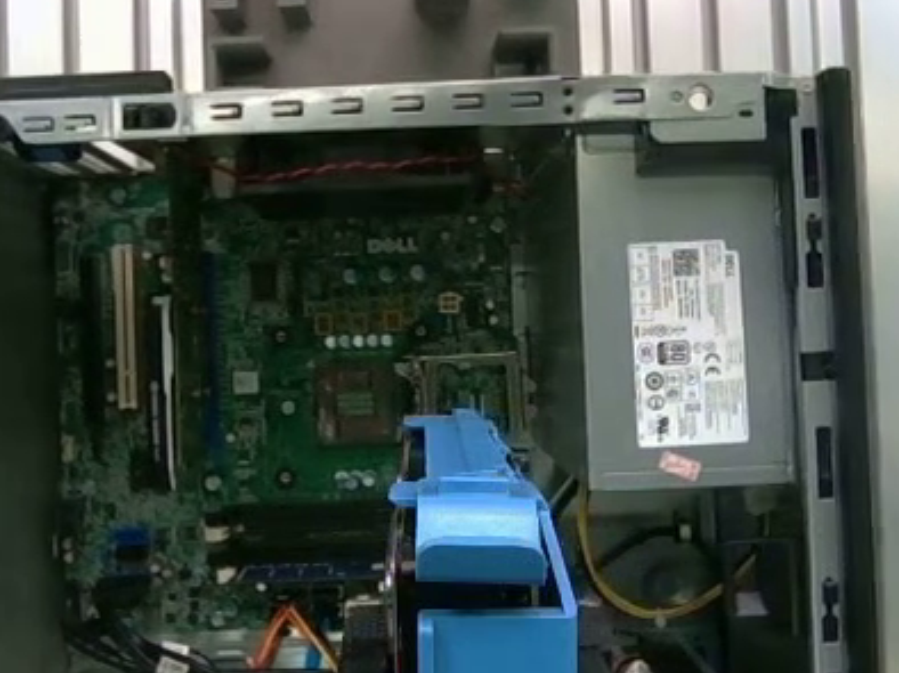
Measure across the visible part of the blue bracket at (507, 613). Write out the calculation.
Physical span: about 2.2 cm
Endpoints: (418, 621), (577, 607)
Span in the image = sqrt((577 - 418)^2 + (621 - 607)^2) = 160 px
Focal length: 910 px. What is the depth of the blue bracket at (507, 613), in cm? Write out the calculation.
Distance = focal length * physical span / span in the image = 910 * 2.2 / 160 = 12.5 cm
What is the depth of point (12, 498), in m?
0.393
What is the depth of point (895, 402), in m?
0.506
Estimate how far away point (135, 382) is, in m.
0.465
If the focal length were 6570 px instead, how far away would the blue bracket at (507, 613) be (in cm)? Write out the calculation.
Distance = focal length * physical span / span in the image = 6570 * 2.2 / 160 = 90.3 cm
